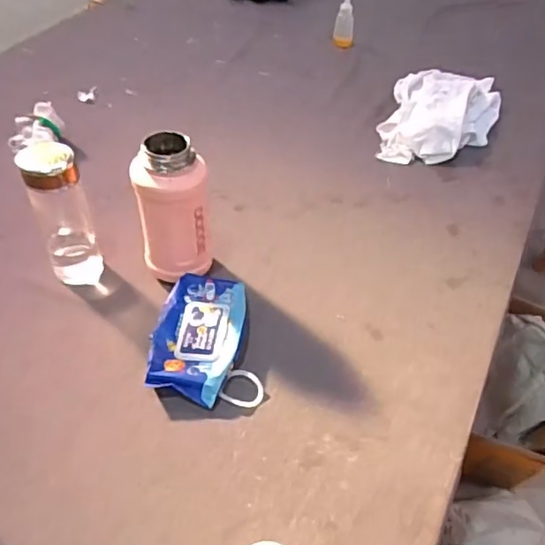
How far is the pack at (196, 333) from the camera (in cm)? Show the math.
Opposite edges: (235, 280), (190, 400)
Actual size ≈ 17.8 cm
Size in pixels = √((235 − 190)² + (400 − 280)²) = 128 px
Focal length ≈ 570 px
Distance from the camera = focal length × actual size / size in pixels = 570 × 17.8 / 128 = 79.3 cm
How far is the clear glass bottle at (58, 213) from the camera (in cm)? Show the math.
Opposite edges: (38, 142), (90, 286)
Actual size ≈ 21.4 cm
Size in pixels = √((90 − 38)² + (286 − 142)²) = 153 px
Distance from the camera = focal length × actual size / size in pixels = 570 × 21.4 / 153 = 79.7 cm
